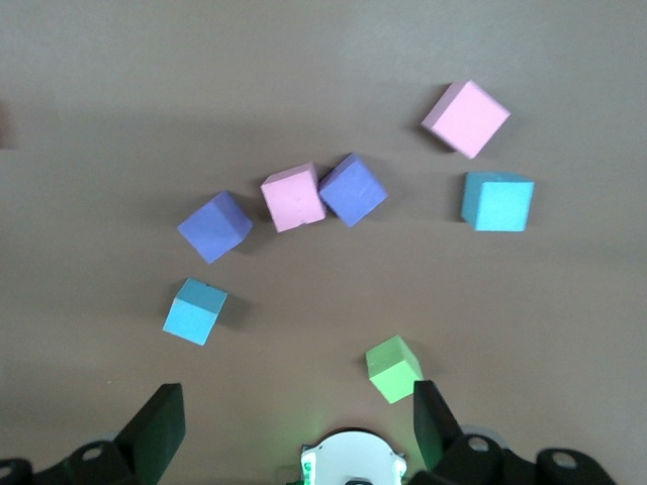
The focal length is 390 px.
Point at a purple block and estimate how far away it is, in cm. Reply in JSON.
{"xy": [218, 226], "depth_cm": 48.0}
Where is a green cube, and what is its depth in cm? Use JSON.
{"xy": [394, 366], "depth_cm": 55.6}
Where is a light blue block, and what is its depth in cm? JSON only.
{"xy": [497, 197], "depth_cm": 45.7}
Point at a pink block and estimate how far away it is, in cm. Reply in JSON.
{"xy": [466, 118], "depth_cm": 42.1}
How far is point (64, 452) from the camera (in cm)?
72.3
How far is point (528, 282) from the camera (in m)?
0.56
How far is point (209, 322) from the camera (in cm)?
53.6
